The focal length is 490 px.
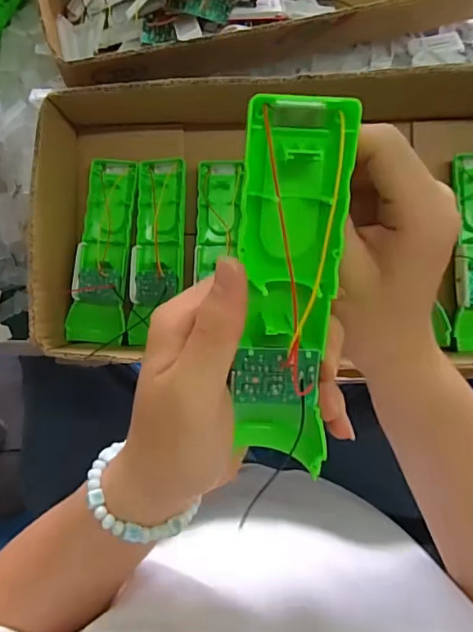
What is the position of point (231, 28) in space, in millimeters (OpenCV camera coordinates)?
(-5, -231, 380)

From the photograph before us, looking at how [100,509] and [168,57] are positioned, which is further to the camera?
[168,57]

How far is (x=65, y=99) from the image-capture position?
14.60 inches

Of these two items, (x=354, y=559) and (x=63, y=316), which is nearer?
(x=354, y=559)

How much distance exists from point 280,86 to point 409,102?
99mm

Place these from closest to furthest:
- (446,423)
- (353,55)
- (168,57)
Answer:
(446,423) → (168,57) → (353,55)

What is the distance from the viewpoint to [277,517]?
0.421 m

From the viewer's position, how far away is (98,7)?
429mm

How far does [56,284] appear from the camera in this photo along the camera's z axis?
39.6 centimetres

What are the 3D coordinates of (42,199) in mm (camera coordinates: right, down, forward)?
(-155, -93, 372)

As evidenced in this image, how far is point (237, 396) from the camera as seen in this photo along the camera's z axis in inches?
8.47

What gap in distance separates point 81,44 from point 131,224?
0.563ft

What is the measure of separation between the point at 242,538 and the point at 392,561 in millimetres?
101

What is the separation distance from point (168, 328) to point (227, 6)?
1.059ft

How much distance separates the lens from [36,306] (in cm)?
37.3

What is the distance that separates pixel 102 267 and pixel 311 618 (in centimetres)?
28.6

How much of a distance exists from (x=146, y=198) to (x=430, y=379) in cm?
27.0

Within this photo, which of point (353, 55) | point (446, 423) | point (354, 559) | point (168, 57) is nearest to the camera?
point (446, 423)

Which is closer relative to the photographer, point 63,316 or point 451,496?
point 451,496

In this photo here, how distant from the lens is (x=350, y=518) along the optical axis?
42.9 cm

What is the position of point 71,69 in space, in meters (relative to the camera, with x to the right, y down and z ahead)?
(-0.136, -0.203, 0.379)

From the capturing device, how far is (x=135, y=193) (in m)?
0.421

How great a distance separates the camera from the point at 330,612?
0.279 m
